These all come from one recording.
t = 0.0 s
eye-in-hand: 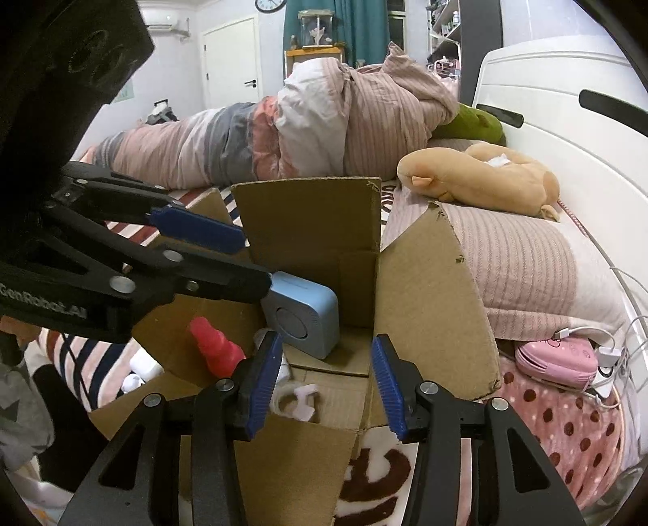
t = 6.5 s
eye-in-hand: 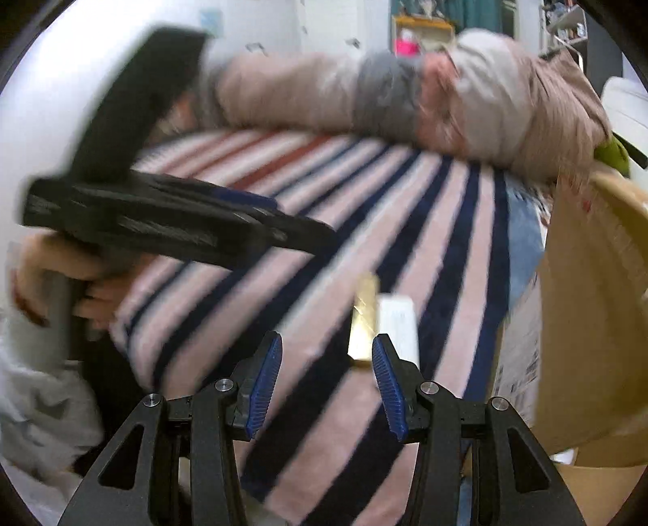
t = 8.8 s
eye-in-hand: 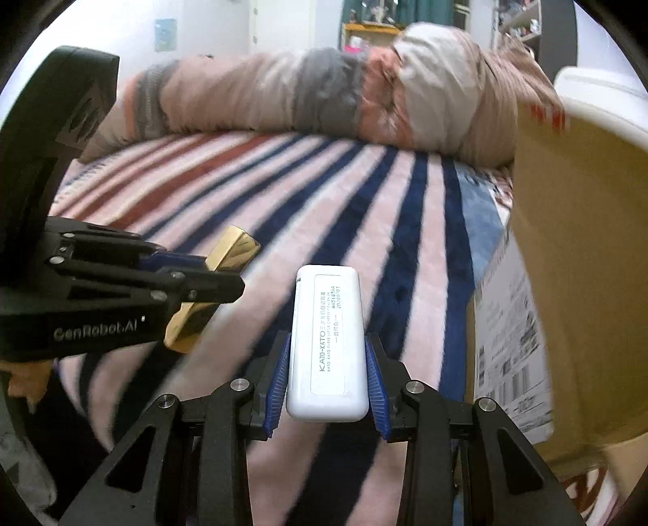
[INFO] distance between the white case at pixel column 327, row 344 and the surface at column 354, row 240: 16 centimeters.
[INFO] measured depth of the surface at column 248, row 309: 18 centimeters.
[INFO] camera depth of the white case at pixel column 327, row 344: 11 centimeters.
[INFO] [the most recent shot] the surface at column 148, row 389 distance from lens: 13 centimeters.
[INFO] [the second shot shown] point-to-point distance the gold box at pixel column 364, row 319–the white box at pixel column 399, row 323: 3 centimeters.
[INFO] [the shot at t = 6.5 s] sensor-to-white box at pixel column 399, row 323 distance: 20 centimeters.
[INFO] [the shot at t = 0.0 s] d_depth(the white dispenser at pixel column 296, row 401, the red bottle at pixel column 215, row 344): 6 centimeters.
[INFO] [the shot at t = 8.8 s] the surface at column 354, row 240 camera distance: 25 centimeters.
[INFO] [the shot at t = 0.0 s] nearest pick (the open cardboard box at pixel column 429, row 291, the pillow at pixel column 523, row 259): The open cardboard box.
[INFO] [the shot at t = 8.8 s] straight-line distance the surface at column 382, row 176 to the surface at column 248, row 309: 31 centimeters.
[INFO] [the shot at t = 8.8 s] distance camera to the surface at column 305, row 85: 43 centimeters.
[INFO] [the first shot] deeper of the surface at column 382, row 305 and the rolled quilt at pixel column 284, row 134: The rolled quilt at pixel column 284, row 134.
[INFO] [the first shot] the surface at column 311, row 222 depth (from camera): 21 centimeters.
